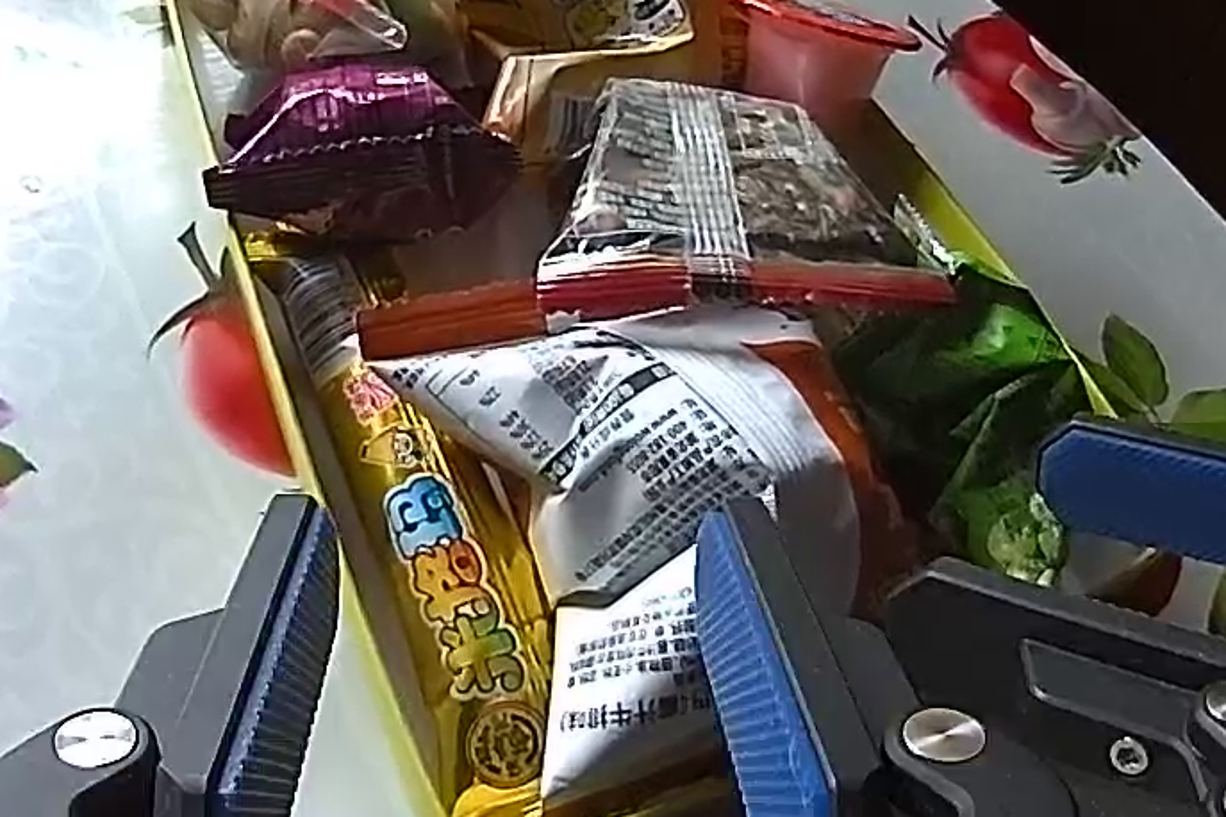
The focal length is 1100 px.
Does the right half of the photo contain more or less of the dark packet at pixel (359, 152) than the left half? less
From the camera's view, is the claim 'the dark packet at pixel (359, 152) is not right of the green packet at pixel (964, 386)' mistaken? no
